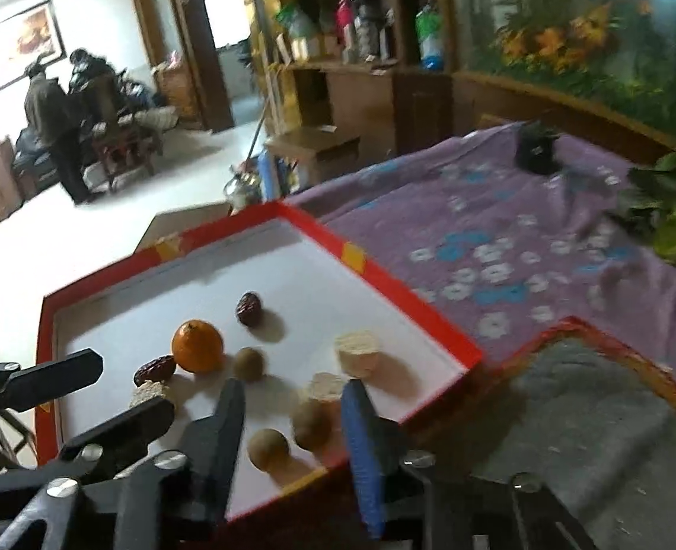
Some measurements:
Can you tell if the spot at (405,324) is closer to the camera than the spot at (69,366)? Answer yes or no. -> No
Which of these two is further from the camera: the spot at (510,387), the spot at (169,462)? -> The spot at (510,387)
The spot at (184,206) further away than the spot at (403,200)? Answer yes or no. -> Yes
